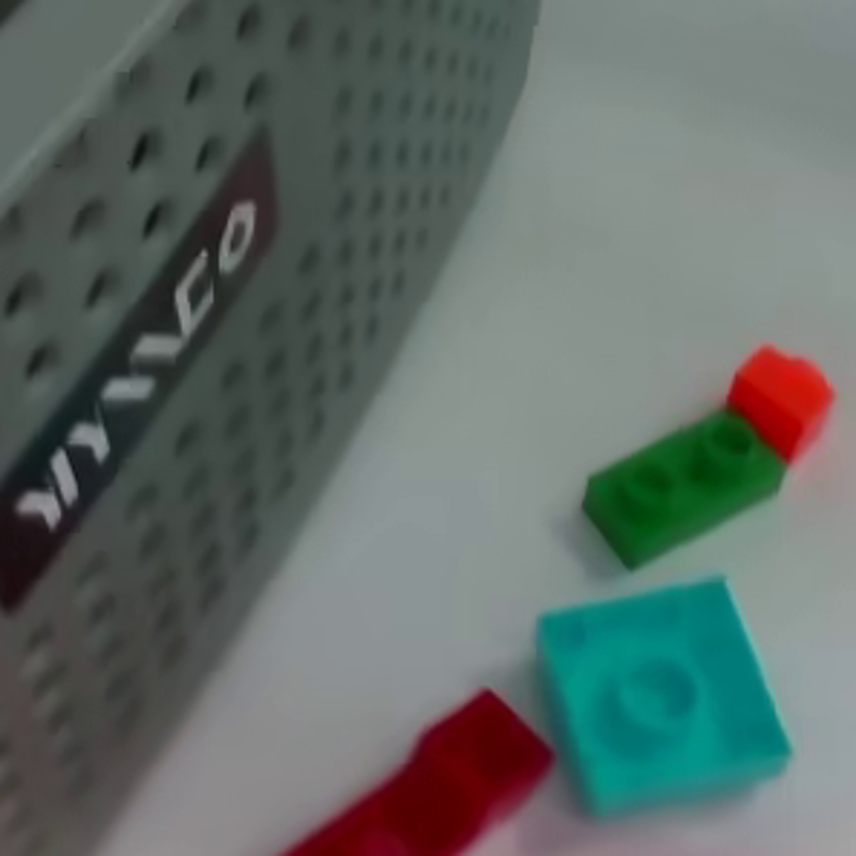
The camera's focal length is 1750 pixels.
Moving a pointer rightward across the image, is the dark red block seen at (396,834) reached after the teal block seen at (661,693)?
No

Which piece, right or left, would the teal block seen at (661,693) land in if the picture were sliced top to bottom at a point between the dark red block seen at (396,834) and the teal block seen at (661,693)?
Right

